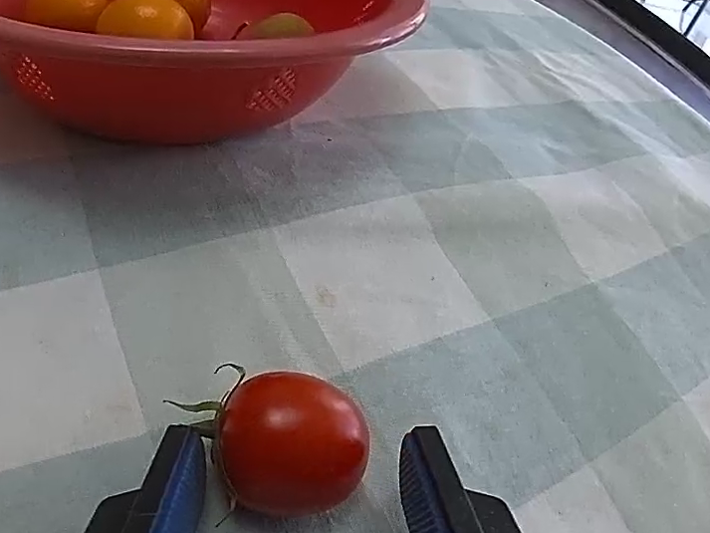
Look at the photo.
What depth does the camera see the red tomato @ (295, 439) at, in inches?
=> 4.3 inches.
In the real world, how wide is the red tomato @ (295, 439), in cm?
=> 2.9 centimeters.
